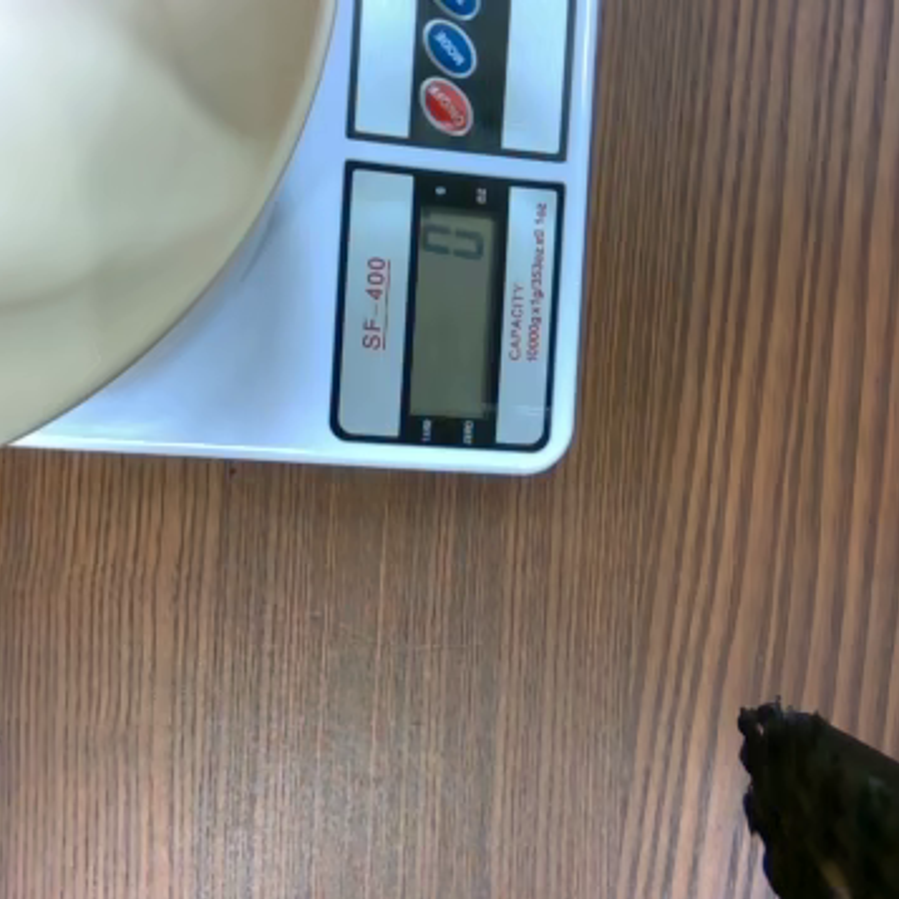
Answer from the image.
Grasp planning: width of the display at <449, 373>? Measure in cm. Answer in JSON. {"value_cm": 2.0}
